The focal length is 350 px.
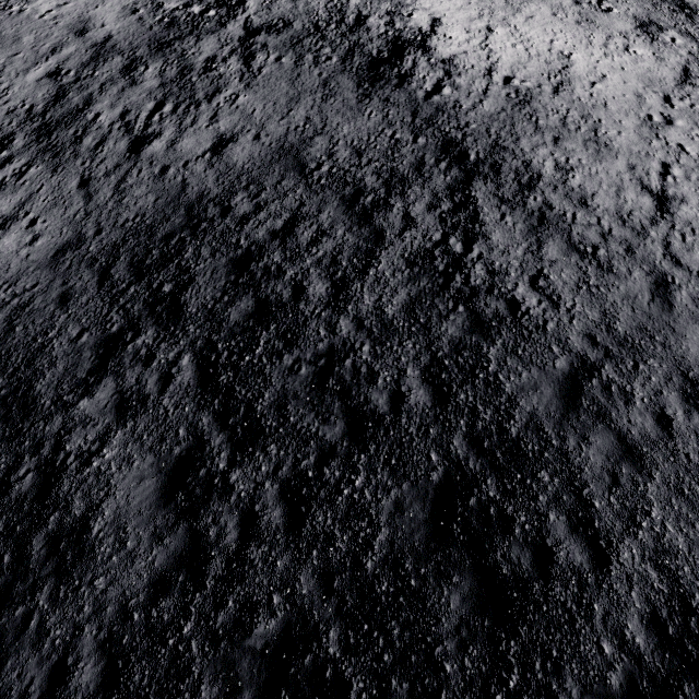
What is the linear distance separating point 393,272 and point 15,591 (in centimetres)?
1113

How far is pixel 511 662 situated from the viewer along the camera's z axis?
6.02 metres

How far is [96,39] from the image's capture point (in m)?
15.7

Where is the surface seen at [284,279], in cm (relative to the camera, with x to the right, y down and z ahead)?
(-187, -202, 1004)

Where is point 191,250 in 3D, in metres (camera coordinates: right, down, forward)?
(-4.80, -3.01, 10.64)

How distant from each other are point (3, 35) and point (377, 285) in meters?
21.0

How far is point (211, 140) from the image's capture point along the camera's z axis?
12812 millimetres

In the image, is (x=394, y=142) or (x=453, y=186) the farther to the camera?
(x=394, y=142)

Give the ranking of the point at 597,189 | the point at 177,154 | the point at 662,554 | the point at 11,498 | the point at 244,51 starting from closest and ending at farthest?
the point at 662,554
the point at 11,498
the point at 597,189
the point at 177,154
the point at 244,51

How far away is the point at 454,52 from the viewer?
16062 millimetres

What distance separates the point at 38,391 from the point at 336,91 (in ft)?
48.4

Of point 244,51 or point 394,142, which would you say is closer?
point 394,142

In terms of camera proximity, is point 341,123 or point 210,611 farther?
point 341,123

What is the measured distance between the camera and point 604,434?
7.65 meters

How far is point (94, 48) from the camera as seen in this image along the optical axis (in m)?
15.4

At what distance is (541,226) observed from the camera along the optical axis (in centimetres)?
1069

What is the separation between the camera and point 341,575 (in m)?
6.80

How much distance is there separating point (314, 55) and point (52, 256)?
13555 millimetres

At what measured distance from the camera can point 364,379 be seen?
28.1ft

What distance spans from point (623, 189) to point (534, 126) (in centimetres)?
416

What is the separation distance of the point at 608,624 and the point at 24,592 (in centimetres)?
1120

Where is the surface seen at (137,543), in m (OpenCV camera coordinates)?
(-4.45, 4.06, 7.32)

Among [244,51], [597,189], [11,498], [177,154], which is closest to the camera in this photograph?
[11,498]
